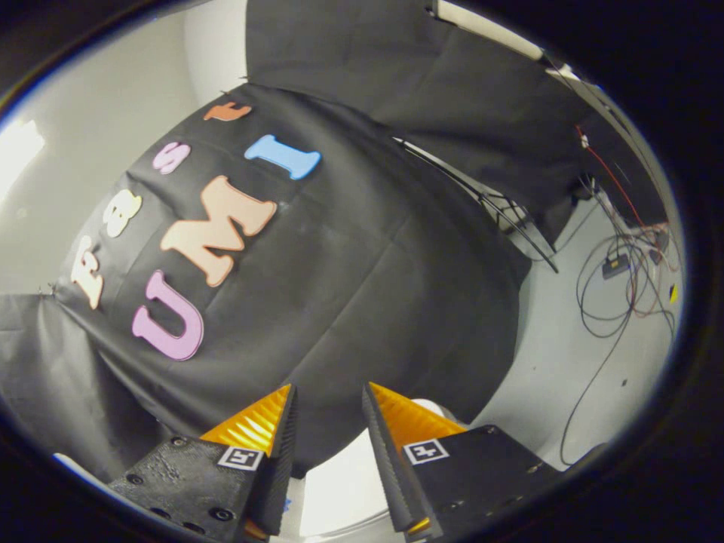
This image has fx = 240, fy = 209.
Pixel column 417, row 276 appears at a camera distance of 653 mm.
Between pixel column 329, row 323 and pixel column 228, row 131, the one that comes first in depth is pixel column 329, row 323.
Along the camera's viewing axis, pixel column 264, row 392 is 586 mm out.
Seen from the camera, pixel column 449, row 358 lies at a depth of 618 mm.
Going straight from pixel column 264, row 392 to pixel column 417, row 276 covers 585 mm.
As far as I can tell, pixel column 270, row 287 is 644 mm from the camera.
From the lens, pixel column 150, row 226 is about 668 mm away.
